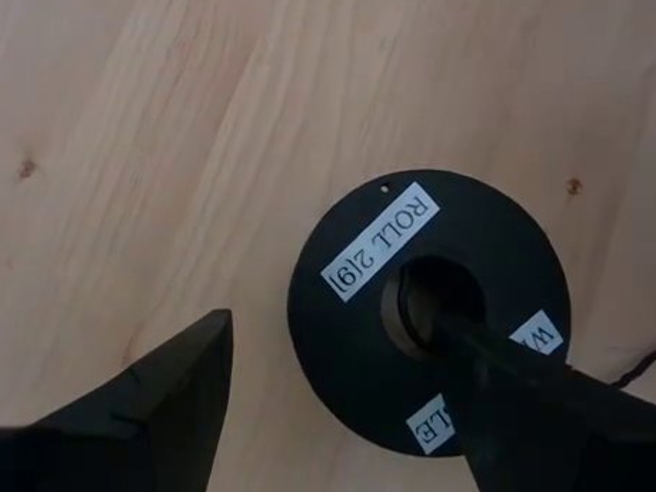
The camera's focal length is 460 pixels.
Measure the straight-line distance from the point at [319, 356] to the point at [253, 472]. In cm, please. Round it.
5

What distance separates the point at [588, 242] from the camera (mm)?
154

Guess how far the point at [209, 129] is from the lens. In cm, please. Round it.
15

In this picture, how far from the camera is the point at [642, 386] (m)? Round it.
0.15

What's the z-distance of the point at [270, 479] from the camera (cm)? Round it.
13

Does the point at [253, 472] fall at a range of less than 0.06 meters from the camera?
no

